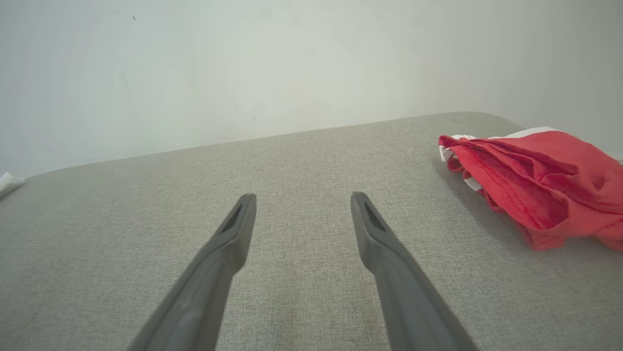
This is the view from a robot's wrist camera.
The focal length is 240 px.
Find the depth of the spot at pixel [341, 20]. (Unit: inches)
Depth: 19 inches.

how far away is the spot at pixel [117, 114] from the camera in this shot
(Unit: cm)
The depth is 58 centimeters.

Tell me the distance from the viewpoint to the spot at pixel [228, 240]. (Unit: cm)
Depth: 9 centimeters.

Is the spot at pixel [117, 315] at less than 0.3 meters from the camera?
yes

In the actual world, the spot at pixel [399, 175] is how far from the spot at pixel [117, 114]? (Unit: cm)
Best guess: 69 centimeters.

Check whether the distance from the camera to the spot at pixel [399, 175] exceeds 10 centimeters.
yes

